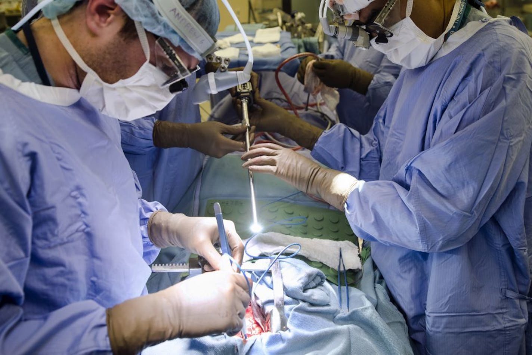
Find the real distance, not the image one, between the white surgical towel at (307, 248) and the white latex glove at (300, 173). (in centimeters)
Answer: 15.5 cm
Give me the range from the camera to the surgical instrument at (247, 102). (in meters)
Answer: Close to 1.395 m.
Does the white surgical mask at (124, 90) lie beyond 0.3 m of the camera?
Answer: Yes.
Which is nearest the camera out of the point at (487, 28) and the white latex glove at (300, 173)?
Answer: Closer: the point at (487, 28)
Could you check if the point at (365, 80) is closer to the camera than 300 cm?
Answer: Yes.
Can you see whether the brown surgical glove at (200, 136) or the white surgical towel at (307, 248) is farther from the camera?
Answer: The brown surgical glove is the farther one.
